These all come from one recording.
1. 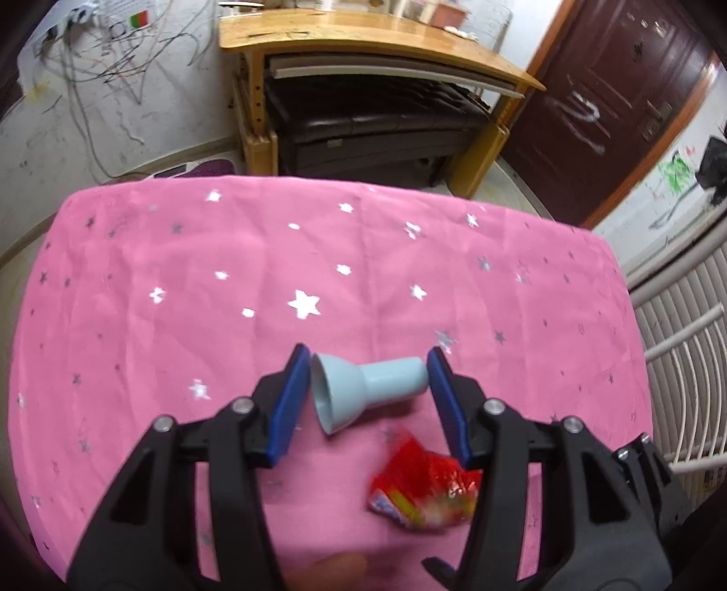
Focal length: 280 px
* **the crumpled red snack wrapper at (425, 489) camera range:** 9.0 cm.
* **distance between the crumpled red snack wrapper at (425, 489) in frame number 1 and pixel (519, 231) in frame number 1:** 19.8 cm.
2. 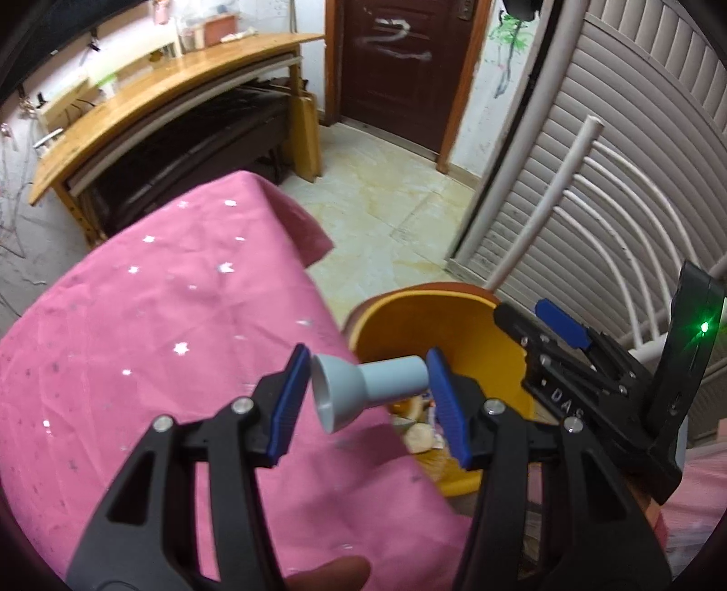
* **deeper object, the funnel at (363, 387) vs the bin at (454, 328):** The bin.
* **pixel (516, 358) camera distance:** 30.0 cm.
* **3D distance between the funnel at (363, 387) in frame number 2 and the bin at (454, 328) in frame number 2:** 29.2 cm.
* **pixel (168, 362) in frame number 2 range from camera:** 15.0 cm.
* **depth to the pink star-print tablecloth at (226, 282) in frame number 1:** 13.5 cm.
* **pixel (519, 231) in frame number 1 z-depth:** 20.3 cm.
